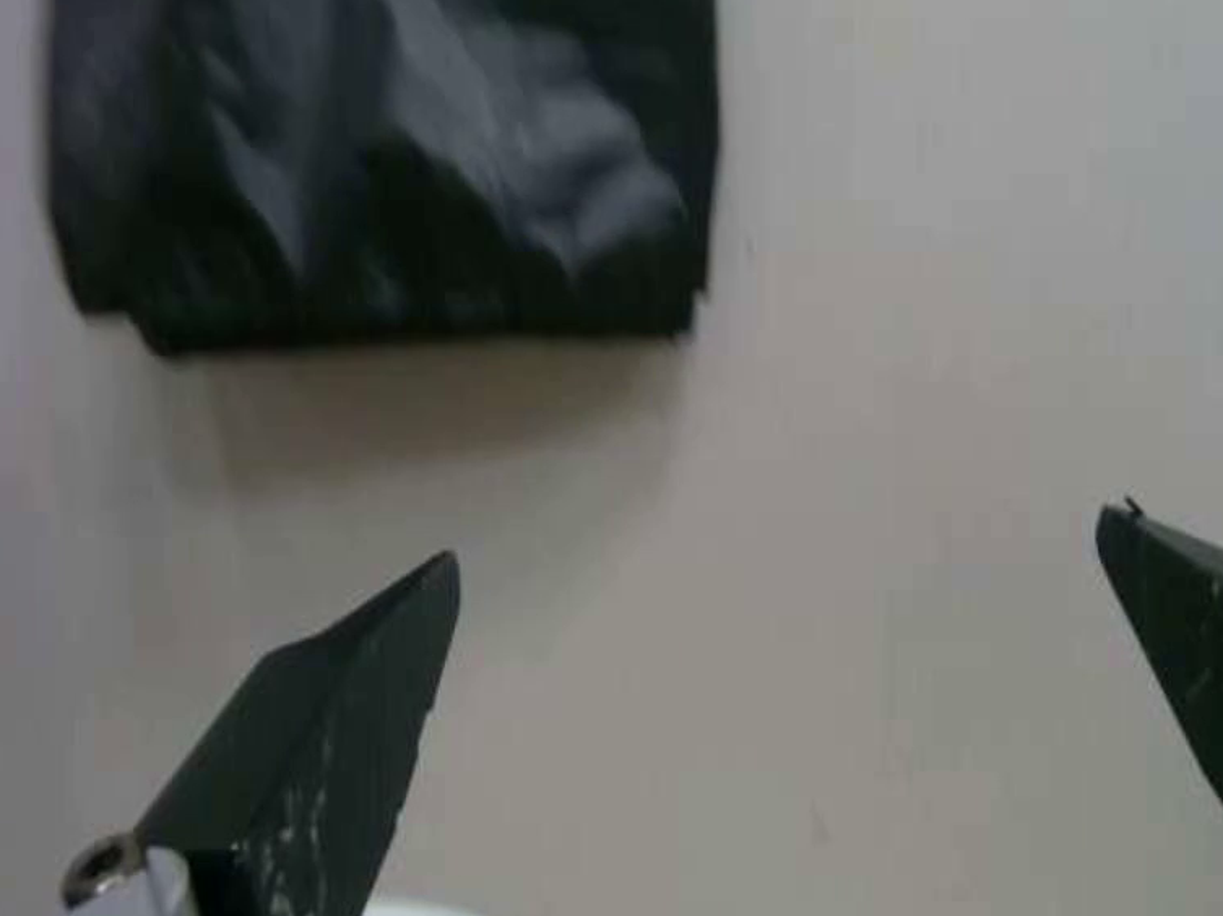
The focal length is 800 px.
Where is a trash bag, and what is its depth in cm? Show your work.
Location: (353, 112)
Endpoints: (49, 120), (717, 120)
Apparent span = 717 - 49 = 668 px
True span ≈ 32.4 cm
Depth = focal length · true span / apparent span = 800 · 32.4 / 668 = 38.8 cm
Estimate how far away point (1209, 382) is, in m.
0.505
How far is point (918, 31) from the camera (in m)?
0.460
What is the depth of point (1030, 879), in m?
0.582
